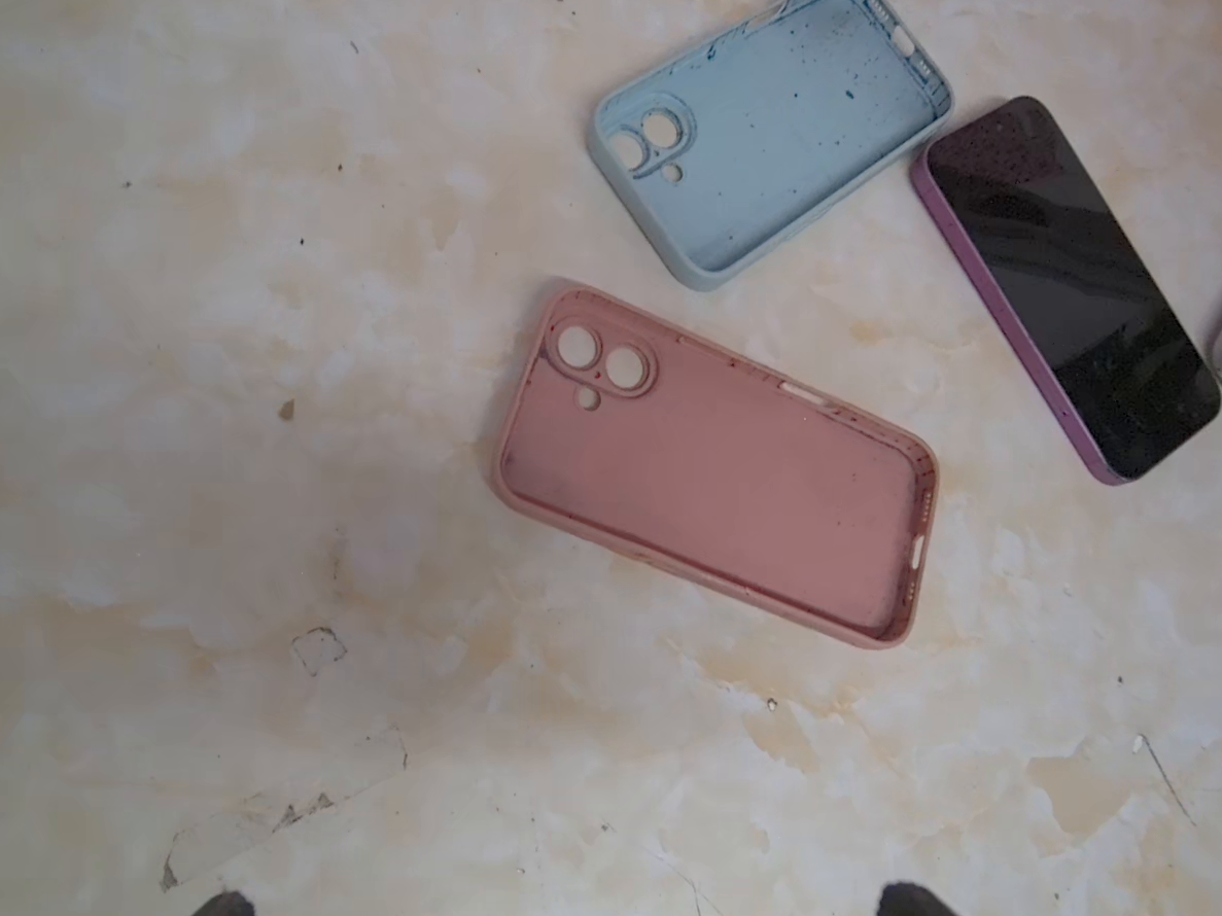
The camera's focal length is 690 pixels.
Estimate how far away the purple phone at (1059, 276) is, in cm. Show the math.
Real size ≈ 14.5 cm
Opposite edges: (966, 126), (1169, 452)
Size in pixels = √((1169 - 966)² + (452 - 126)²) = 384 px
Distance = focal length × real size / size in pixels = 690 × 14.5 / 384 = 26.1 cm
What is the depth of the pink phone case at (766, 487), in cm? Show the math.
Real size ≈ 15.3 cm
Opposite edges: (519, 386), (925, 552)
Size in pixels = √((925 - 519)² + (552 - 386)²) = 439 px
Distance = focal length × real size / size in pixels = 690 × 15.3 / 439 = 24.0 cm
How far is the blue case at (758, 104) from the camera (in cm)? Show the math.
Real size ≈ 7.7 cm
Opposite edges: (712, 38), (829, 207)
Size in pixels = √((829 - 712)² + (207 - 38)²) = 206 px
Distance = focal length × real size / size in pixels = 690 × 7.7 / 206 = 25.8 cm
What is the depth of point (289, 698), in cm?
19.7
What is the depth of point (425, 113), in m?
0.242
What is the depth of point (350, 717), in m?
0.200
